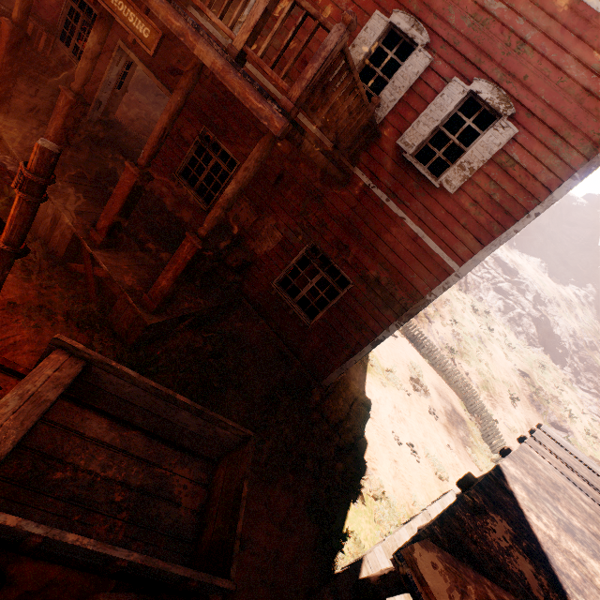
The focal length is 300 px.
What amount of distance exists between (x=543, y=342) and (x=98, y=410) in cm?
4351

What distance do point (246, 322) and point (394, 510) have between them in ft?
19.6

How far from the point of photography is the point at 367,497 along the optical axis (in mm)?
7250

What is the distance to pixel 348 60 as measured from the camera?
3523 millimetres

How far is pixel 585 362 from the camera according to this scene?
34.0m

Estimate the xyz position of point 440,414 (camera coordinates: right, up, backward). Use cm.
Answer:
(686, -562, -1469)

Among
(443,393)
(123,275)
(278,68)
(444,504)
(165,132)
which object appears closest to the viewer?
(165,132)

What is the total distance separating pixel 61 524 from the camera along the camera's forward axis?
9.20ft

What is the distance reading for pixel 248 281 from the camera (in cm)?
770

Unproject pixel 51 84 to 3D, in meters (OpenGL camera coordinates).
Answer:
(-7.06, 6.10, -8.51)

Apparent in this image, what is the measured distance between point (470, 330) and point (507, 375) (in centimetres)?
457

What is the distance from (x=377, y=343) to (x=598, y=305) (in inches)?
2367

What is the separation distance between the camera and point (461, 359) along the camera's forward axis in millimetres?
22578

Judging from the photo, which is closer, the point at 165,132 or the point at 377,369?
the point at 165,132

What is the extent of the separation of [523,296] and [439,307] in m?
19.5

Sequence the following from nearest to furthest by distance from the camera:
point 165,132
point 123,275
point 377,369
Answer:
point 165,132 → point 123,275 → point 377,369

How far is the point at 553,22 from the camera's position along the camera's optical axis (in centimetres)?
480

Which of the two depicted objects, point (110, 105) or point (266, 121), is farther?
point (110, 105)

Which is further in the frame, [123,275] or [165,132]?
[123,275]

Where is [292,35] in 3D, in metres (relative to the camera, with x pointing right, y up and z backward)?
(-0.09, 2.97, -3.37)

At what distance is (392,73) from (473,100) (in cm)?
499

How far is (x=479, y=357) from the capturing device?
77.9ft

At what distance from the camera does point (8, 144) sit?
229 inches
